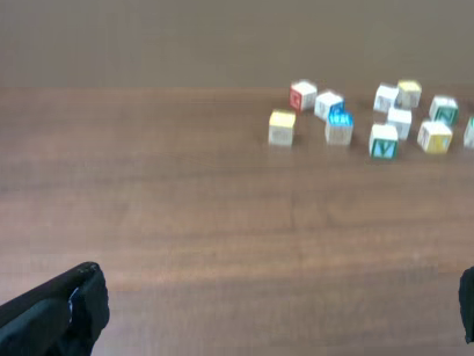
- How far apart are the jaw tips and the blue-faced cube at x=384, y=136?
- 39 cm
- The white cube at x=399, y=116: left or right of the hand?
- Right
- Along the approach direction, how far is the white cube at x=399, y=116 past the fingertips?
- 40 cm
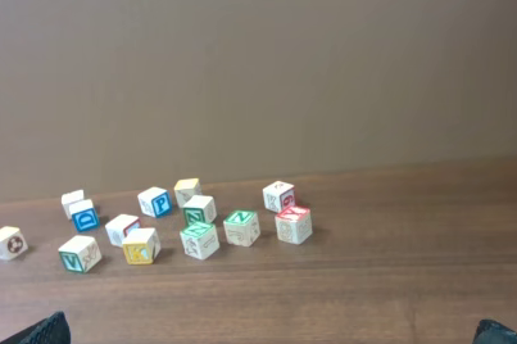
- How far apart are the jaw tips and the white cube at x=125, y=223?
- 45 cm
- The pale cube at x=78, y=252: left or right of the hand?
- Left
- Along the approach direction, how far is the pale cube at x=78, y=252 past the fingertips?
- 32 cm
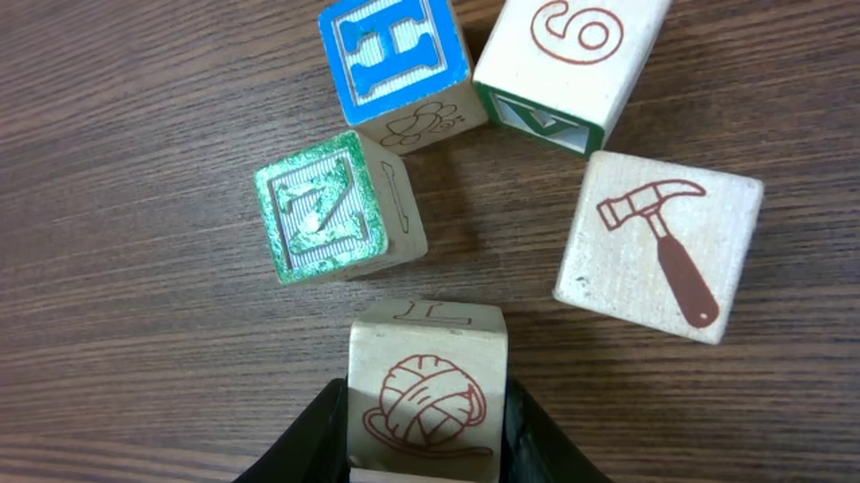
- How far apart are the jaw tips and the hammer drawing at x=640, y=203?
- 6 cm
- The cream hammer cube at x=667, y=215: left or right of the hand?
- Right
